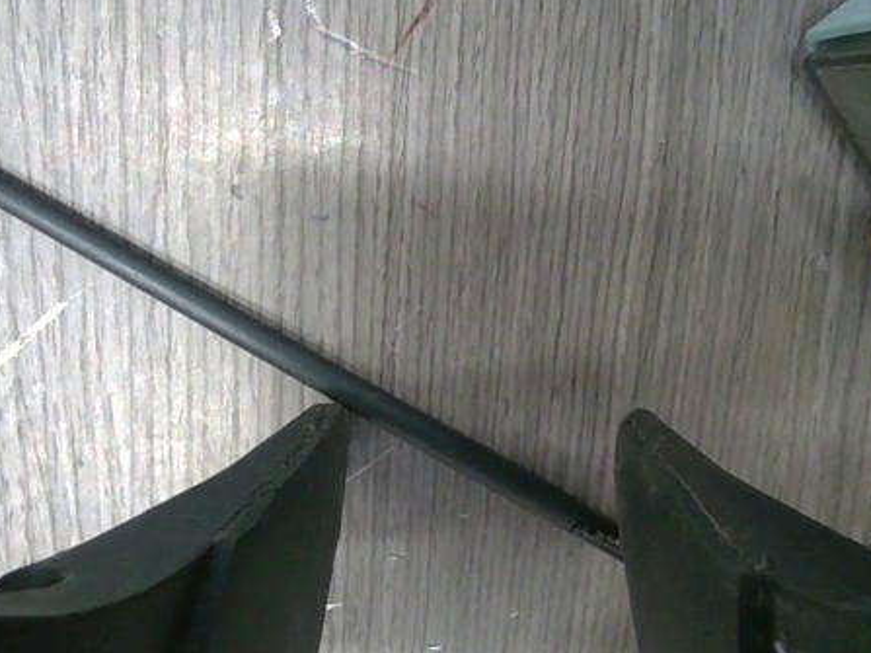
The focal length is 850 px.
Laying a cloth over one half of the frame, left or right, which half leaves the black tube covered?
(1) left
(2) right
1
Which direction in the picture, left or right, would the black tube travel if it were pushed directly away from the gripper?
(1) left
(2) right
1
